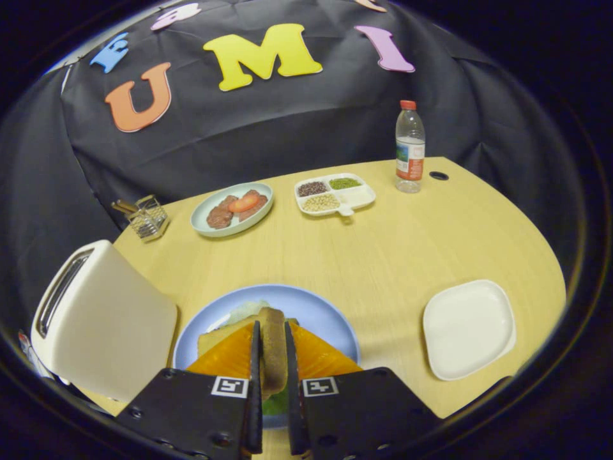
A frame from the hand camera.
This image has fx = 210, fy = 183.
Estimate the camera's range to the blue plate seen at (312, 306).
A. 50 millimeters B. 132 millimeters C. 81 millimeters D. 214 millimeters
D. 214 millimeters

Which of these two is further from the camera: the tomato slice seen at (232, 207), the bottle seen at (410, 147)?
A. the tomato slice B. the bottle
A. the tomato slice

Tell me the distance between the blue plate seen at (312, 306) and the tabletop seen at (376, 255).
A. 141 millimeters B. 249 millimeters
A. 141 millimeters

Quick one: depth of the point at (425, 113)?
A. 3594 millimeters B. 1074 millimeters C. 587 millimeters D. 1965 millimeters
C. 587 millimeters

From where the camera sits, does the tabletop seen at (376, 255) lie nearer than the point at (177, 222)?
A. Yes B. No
A. Yes

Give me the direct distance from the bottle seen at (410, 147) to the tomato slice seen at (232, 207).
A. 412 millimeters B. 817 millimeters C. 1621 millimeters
A. 412 millimeters

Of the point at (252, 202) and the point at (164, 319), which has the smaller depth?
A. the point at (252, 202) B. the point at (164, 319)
B. the point at (164, 319)

